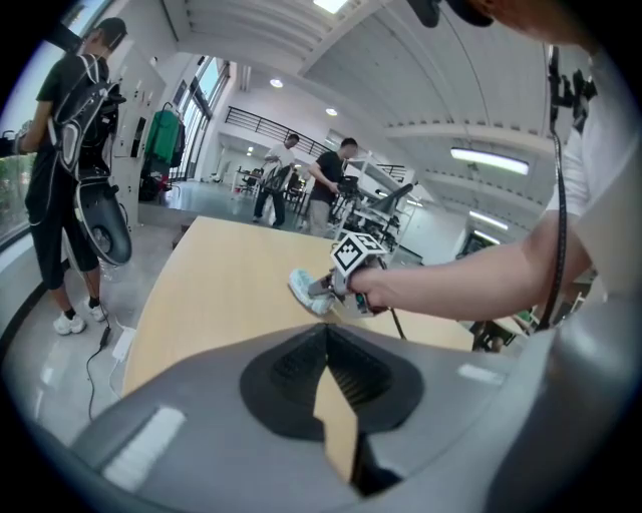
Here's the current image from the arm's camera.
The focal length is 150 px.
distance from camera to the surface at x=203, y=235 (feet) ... 1.6
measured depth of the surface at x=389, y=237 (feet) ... 10.0
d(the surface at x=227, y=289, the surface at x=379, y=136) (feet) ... 11.1
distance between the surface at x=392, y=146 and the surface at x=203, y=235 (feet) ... 11.6
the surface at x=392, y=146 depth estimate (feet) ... 8.4
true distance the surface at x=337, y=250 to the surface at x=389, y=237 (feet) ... 10.2
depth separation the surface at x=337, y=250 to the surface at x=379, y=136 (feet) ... 6.8
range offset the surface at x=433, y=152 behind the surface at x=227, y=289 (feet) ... 6.5
